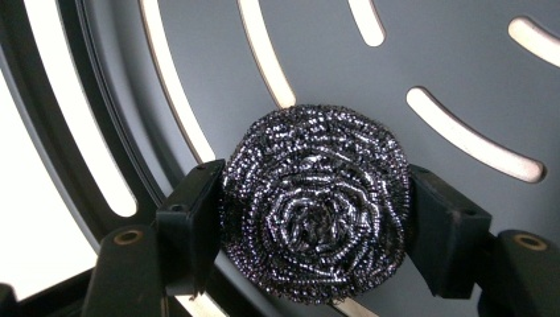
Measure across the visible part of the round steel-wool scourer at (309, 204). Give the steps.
Actual size ≈ 4.5 cm
Edge pixels: (223, 204), (410, 204)
Size in the image = 410 - 223 = 187 px
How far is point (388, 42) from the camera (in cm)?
10.7
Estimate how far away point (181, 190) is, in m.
0.07
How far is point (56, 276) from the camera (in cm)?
14.0
